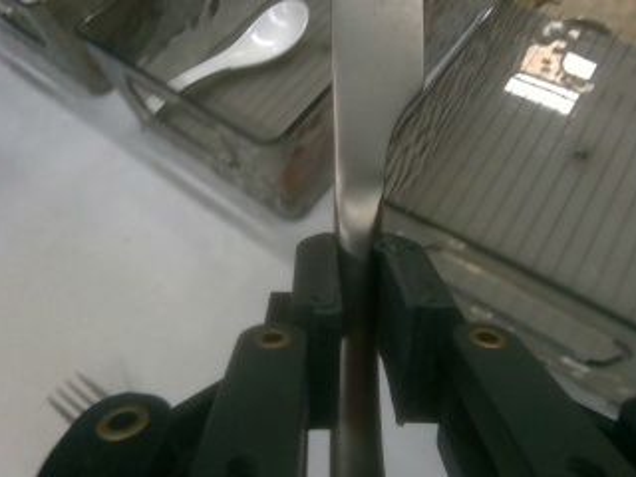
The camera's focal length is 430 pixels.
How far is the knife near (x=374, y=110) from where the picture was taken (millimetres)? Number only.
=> 86
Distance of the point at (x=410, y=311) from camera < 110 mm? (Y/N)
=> Y.
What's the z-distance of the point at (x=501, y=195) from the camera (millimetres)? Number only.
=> 252
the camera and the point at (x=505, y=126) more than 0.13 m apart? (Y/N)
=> Y.
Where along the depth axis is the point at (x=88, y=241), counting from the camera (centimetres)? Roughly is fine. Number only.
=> 27
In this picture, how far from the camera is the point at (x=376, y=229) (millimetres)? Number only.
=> 88
